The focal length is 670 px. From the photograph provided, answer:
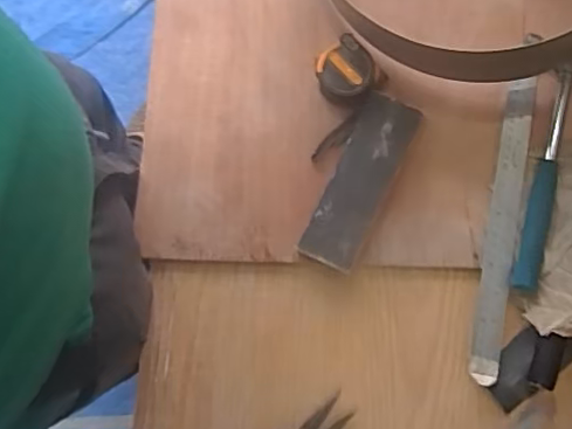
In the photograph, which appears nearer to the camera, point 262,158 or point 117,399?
point 262,158

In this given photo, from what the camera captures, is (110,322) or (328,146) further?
(328,146)

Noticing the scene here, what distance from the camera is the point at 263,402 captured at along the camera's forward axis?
0.662 m

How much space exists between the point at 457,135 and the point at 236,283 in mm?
265

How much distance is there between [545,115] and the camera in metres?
0.642

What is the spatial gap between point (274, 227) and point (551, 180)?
27.7 centimetres

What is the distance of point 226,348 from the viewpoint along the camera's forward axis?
0.678 meters

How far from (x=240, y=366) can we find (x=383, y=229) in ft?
0.621

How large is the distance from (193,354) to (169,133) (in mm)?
221

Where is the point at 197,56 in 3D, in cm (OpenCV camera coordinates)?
(-9.0, -16.5, 70.0)

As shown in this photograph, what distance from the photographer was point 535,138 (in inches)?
25.30

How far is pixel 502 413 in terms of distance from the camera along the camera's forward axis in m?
0.628

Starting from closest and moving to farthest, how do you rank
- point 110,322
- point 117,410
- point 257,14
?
point 110,322
point 257,14
point 117,410

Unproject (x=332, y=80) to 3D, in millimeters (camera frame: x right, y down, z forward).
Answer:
(47, -134, 653)

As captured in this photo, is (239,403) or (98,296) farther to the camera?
(239,403)

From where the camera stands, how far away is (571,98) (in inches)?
25.08

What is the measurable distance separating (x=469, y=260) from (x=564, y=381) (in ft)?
0.477

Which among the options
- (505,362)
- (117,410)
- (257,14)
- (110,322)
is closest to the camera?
(110,322)

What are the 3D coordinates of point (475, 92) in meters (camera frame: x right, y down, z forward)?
(0.191, -0.123, 0.649)

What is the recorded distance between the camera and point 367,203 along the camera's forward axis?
0.639 m

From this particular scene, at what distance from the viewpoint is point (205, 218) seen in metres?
0.685

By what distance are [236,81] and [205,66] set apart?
0.036 meters

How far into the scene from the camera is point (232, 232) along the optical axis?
67.7cm
